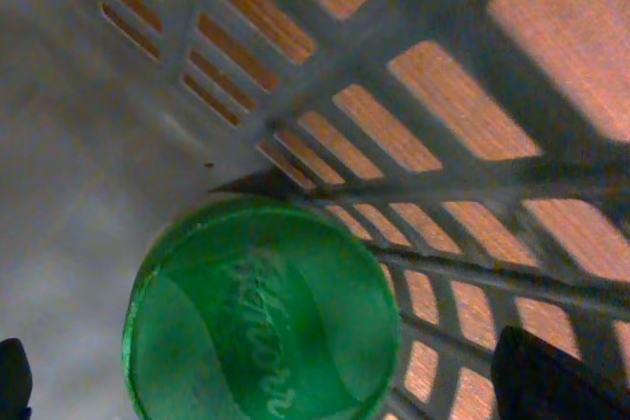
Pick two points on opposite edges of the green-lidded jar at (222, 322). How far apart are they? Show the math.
Real size ≈ 6.3 cm
Opposite edges: (126, 323), (397, 321)
Apparent size = √((397 − 126)² + (323 − 321)²) = 271 px
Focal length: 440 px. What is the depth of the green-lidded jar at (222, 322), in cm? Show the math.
Distance from the camera = focal length × real size ÷ apparent size = 440 × 6.3 ÷ 271 = 10.2 cm
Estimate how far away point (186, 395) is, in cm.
9.8
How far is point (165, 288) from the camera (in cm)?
9.6
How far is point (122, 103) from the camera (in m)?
0.169
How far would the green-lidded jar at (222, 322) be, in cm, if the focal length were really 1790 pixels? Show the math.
Distance from the camera = focal length × real size ÷ apparent size = 1790 × 6.3 ÷ 271 = 41.6 cm
